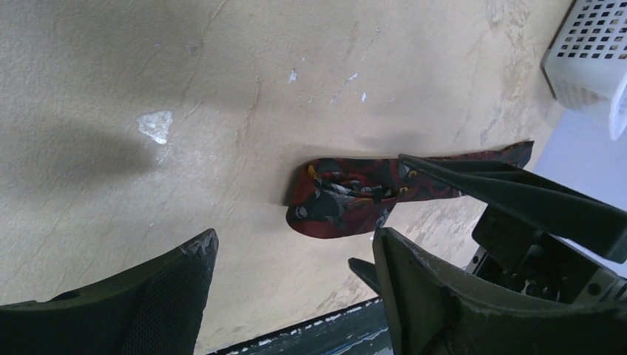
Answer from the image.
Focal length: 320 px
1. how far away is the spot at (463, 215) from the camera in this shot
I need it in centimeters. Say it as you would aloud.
Fifty-two centimetres.
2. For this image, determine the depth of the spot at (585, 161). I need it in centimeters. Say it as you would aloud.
Sixty-six centimetres.
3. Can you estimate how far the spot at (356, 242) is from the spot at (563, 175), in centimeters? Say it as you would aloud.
Sixty-one centimetres.
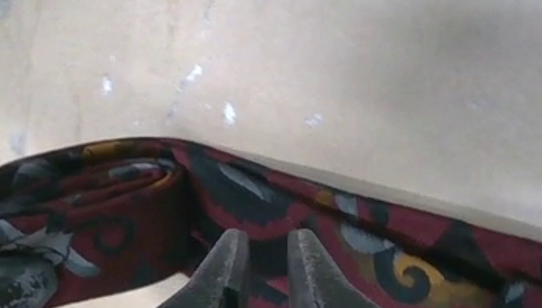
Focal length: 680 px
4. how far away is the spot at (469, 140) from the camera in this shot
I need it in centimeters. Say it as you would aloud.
Eighteen centimetres.
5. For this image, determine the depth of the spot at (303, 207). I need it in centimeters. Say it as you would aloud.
Twenty-one centimetres.
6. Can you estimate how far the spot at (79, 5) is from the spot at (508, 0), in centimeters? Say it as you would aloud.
Eighteen centimetres.
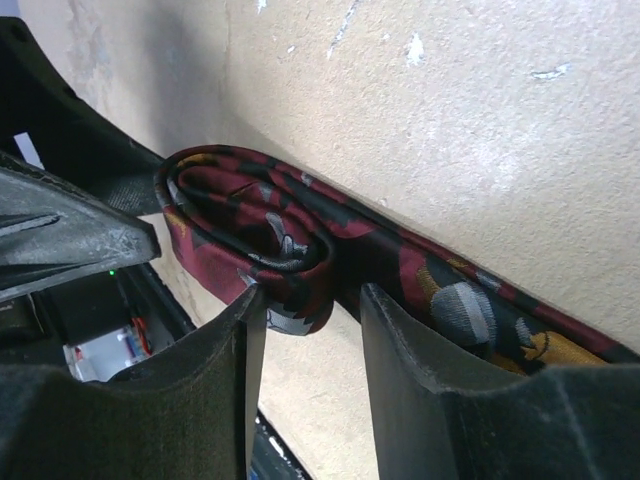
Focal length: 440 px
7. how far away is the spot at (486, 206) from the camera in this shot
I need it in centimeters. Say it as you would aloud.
Eleven centimetres.
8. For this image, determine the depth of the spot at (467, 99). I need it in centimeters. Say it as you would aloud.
Eleven centimetres.
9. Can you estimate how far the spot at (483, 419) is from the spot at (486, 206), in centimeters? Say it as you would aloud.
Eight centimetres.
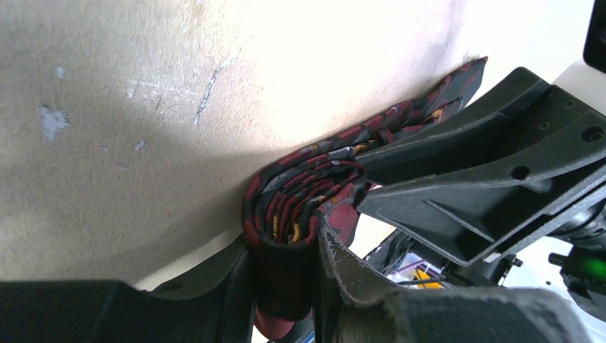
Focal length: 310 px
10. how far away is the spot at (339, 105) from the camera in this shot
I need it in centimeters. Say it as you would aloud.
Seventeen centimetres.
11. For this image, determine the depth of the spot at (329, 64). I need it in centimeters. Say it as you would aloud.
Fifteen centimetres.
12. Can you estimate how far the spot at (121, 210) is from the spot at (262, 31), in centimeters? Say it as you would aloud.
Eight centimetres.
